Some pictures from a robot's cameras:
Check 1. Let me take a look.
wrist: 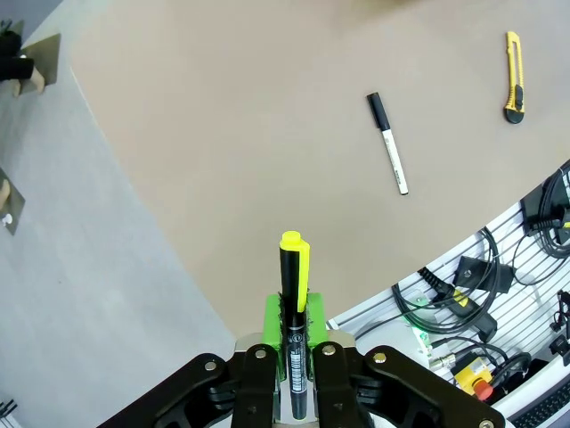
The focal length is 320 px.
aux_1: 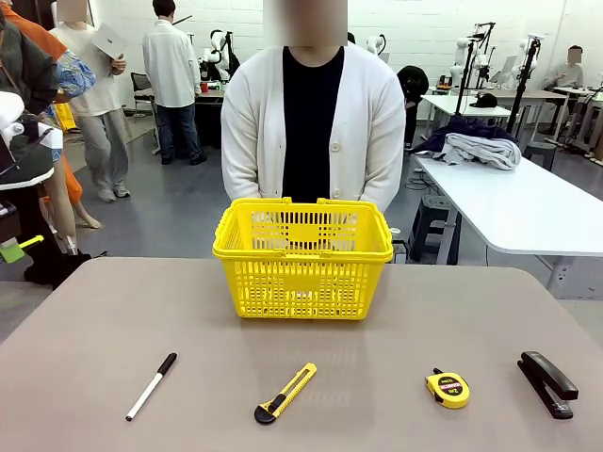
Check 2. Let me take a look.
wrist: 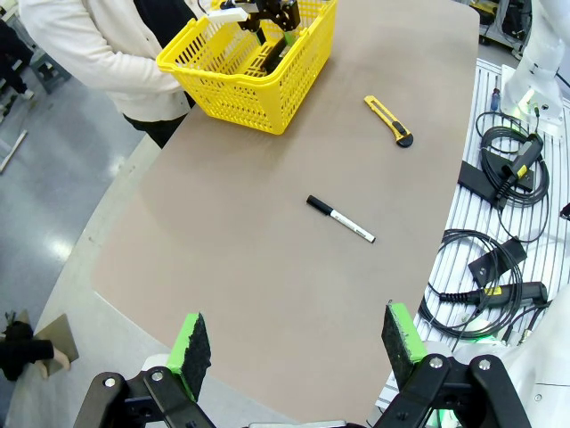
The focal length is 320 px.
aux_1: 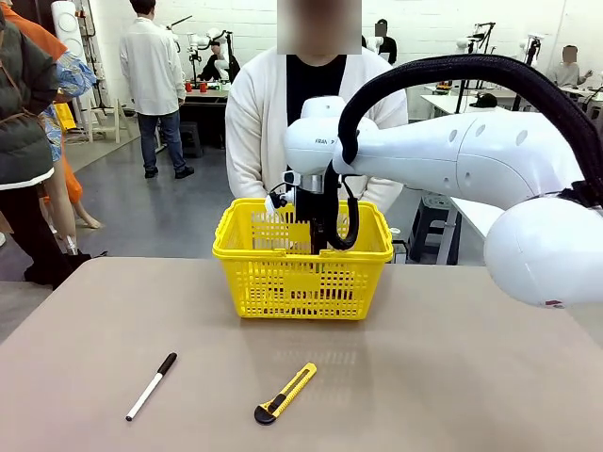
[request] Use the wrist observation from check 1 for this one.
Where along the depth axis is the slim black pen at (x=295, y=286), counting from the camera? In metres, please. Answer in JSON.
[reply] {"result_m": 0.134}
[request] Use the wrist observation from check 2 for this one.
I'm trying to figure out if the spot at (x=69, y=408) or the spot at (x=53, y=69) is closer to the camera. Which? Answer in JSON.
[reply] {"result": "spot at (x=69, y=408)"}
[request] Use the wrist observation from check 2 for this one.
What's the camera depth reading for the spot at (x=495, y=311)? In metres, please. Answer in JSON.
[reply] {"result_m": 0.545}
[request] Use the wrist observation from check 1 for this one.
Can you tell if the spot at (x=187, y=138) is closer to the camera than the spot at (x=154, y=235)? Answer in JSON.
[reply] {"result": true}
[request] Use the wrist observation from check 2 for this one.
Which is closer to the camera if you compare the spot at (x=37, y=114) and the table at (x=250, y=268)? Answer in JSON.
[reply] {"result": "table at (x=250, y=268)"}
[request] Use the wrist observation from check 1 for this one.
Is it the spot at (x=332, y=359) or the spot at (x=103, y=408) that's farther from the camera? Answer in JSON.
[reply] {"result": "spot at (x=103, y=408)"}
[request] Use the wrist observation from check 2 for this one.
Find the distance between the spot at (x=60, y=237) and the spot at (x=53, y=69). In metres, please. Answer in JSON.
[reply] {"result_m": 1.954}
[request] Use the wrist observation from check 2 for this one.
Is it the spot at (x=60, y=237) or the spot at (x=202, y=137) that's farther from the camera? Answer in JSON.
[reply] {"result": "spot at (x=60, y=237)"}
